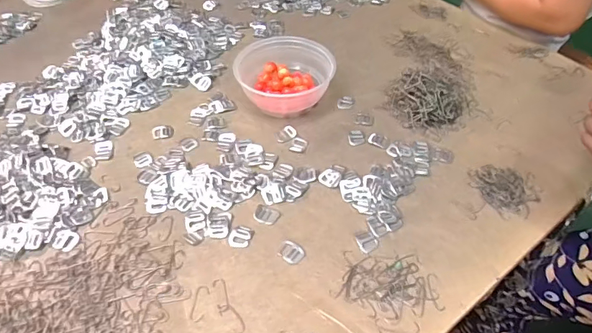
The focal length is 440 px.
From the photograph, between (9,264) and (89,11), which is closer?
(9,264)

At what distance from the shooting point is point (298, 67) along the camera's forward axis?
78.7 centimetres

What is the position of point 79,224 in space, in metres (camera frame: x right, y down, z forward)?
(-0.292, 0.078, 0.601)

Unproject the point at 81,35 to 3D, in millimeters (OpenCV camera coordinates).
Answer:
(-454, -277, 939)

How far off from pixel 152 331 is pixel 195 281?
0.073 m

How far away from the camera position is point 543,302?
0.765 meters

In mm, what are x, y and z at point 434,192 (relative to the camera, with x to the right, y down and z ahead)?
(201, 37, 640)

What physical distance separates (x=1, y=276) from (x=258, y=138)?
0.388 m

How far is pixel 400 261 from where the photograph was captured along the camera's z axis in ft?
1.842

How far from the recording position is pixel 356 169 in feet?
2.182

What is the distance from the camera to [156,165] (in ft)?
2.201

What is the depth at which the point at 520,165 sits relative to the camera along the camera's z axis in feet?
2.196

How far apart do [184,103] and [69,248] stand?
0.310m

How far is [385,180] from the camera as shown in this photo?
0.632 metres

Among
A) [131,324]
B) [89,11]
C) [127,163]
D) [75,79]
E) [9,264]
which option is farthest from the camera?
[89,11]

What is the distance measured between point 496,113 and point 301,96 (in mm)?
334

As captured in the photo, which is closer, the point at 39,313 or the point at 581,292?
the point at 39,313

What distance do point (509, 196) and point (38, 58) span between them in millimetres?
888

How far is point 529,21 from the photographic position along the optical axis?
874 mm

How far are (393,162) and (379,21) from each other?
16.56 inches

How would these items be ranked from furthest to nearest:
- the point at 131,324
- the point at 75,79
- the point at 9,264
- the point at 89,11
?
1. the point at 89,11
2. the point at 75,79
3. the point at 9,264
4. the point at 131,324

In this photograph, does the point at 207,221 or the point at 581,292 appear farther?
the point at 581,292

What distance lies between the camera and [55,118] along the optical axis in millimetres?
750
